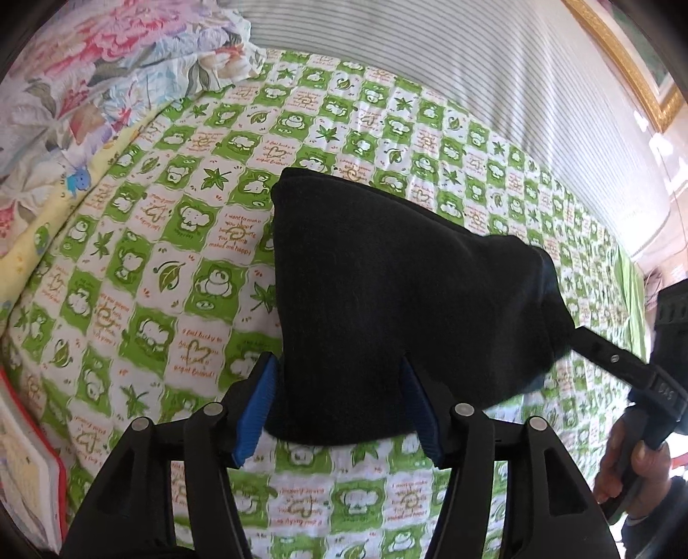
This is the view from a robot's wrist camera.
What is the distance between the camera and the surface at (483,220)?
The surface at (483,220) is at a depth of 0.29 m.
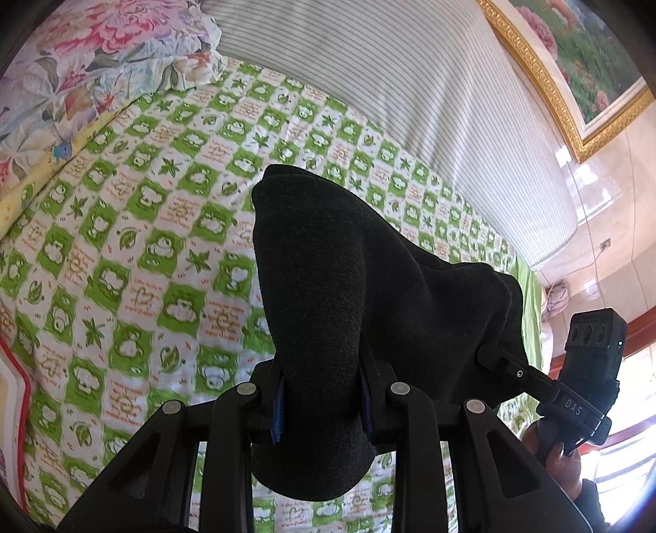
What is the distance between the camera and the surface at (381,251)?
The surface at (381,251) is at a depth of 0.14 m.
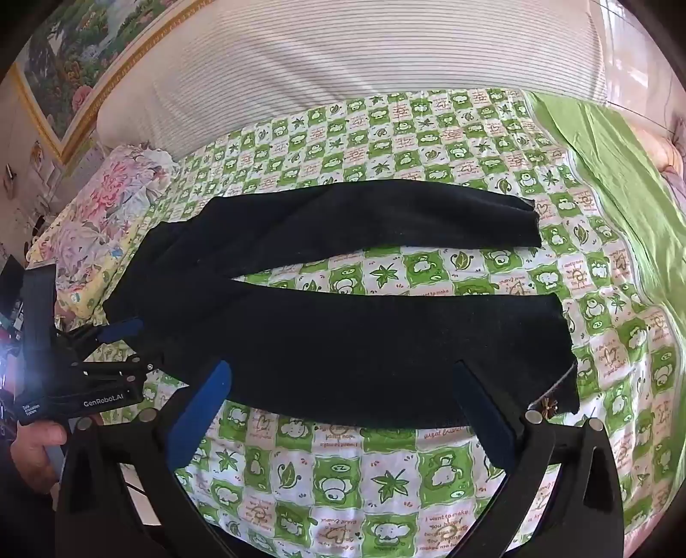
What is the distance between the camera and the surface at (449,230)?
The surface at (449,230) is at a depth of 0.25 m.
